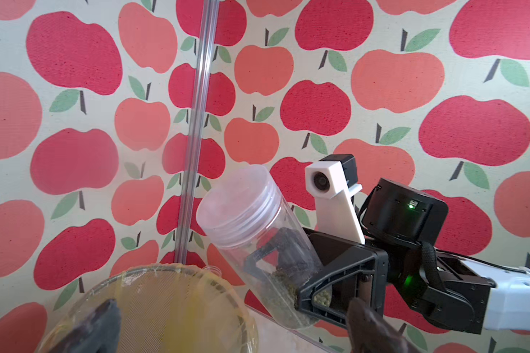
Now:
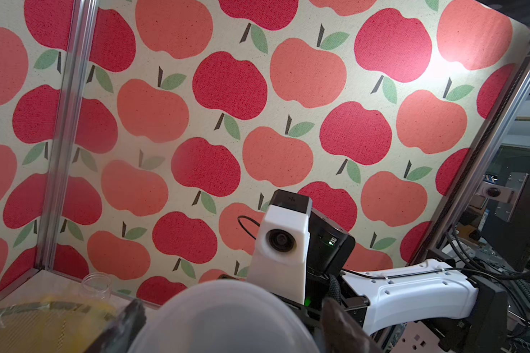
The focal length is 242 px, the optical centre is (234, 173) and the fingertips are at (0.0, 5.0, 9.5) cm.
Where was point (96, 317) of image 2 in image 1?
[206, 281]
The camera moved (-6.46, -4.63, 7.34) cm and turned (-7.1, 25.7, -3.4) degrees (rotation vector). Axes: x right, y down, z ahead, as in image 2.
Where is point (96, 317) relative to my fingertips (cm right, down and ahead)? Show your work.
Same point in image 1: (206, 281)
Lens distortion: small
Corrected for the turn = (206, 281) rotated by (7.1, -25.7, 3.4) degrees = (79, 256)
Parallax in y = 256 - 317 = -61 px
Pixels from centre = 256 - 173 = 83 px
Depth = (focal length * move down - pixels from centre * move ahead) / parallax = (242 * (-4.63) - 83 * 7.34) / (-61) = (-1120.46 - 609.22) / (-61) = -1729.68 / (-61) = 28.4 cm
Right of the camera ≈ -16.3 cm
Down from the camera ≈ 15.9 cm
From the fingertips = (right, down, depth) - fingertips = (-16.3, 15.9, 28.4) - (0.0, 5.0, 9.5) = (-16.3, 10.9, 18.9) cm
Would closing now pinch that exact spot? no
